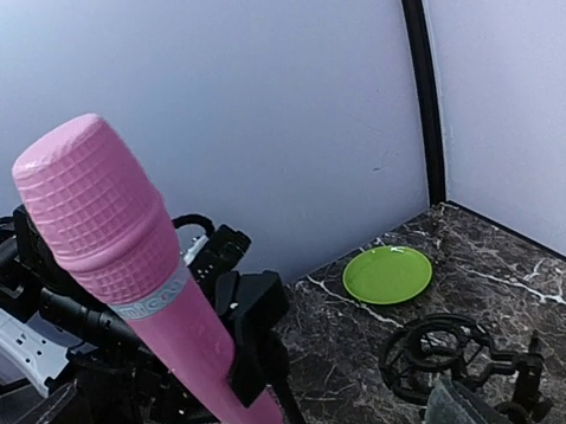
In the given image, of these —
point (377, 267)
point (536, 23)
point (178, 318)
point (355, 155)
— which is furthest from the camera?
point (355, 155)

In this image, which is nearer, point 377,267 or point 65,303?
point 65,303

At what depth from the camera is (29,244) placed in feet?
0.840

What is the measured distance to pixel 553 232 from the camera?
24.22 inches

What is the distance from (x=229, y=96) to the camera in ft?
2.041

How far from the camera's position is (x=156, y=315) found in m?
0.154

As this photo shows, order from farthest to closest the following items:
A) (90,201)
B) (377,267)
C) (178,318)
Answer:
(377,267) > (178,318) > (90,201)

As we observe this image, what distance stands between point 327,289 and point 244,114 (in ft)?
1.068

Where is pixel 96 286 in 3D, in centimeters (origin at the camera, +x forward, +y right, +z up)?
(13.7, -6.8, -2.8)

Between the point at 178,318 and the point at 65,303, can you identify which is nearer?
the point at 178,318

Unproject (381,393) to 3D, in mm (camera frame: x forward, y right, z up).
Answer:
(478, 129, -233)

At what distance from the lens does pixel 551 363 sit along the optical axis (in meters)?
0.431

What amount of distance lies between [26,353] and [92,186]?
404 millimetres

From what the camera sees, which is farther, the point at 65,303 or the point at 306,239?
the point at 306,239

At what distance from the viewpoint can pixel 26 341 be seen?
1.332ft

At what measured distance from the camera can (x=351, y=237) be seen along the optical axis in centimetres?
82.8

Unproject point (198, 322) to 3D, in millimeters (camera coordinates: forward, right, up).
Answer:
(169, -36, -48)

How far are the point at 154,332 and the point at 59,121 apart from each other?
1.601ft

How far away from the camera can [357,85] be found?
71.6 centimetres

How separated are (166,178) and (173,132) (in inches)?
2.93

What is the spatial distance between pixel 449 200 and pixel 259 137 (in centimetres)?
47.2

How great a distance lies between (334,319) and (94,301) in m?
0.423

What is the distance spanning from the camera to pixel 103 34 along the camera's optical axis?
0.507 m
